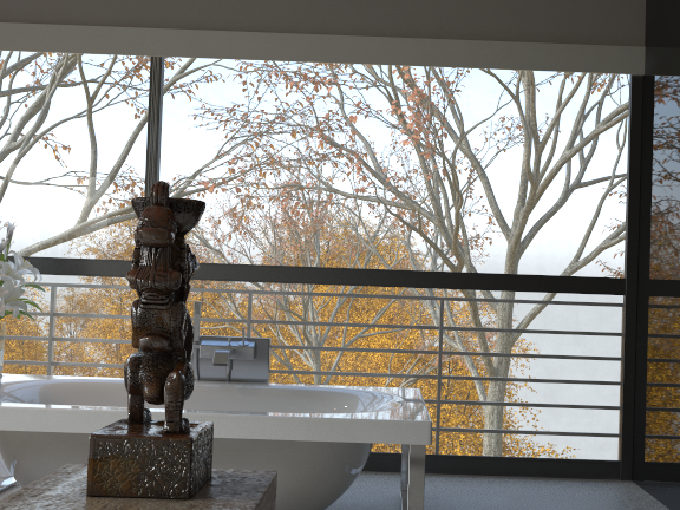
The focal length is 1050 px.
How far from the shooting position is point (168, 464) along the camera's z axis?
124 cm

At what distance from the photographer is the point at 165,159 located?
24.7ft

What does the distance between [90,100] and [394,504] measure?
1418 cm

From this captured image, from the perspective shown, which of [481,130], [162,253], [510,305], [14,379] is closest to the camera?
[162,253]

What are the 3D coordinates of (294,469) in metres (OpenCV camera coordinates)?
(-0.17, 0.81, 3.97)

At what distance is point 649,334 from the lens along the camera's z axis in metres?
5.25

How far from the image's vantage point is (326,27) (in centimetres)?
566

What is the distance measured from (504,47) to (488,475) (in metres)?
2.29

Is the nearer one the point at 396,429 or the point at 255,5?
the point at 396,429

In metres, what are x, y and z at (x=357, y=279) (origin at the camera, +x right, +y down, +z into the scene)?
(0.09, 0.13, 5.63)

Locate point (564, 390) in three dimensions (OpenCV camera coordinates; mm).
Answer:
(1596, 959, 7350)

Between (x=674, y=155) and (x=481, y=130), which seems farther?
(x=481, y=130)

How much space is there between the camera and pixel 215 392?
16.0 ft

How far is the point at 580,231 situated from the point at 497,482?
270 centimetres

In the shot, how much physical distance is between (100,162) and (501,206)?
2.89 m

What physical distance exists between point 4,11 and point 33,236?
2.26 meters

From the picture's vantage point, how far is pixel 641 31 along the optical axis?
220 inches

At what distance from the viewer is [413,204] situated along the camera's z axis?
1912 centimetres

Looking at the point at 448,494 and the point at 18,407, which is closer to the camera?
the point at 18,407

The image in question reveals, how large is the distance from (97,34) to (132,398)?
4680 millimetres

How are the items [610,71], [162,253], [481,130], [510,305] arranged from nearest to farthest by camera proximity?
[162,253] < [610,71] < [481,130] < [510,305]

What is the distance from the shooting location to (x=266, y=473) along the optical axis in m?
1.43

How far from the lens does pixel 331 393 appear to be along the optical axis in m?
4.83
